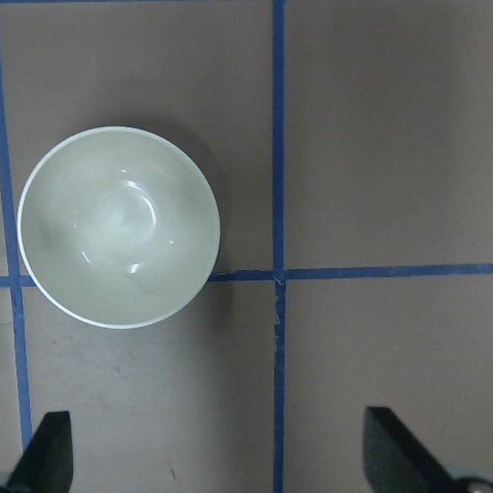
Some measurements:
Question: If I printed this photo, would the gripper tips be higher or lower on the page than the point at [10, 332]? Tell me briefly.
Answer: In the photo, the gripper tips appear lower than the point at [10, 332].

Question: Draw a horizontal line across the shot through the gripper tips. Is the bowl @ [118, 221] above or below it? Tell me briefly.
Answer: In the shot, the bowl @ [118, 221] is above the gripper tips.

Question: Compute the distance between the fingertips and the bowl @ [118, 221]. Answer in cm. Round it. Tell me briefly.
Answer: roughly 28 cm

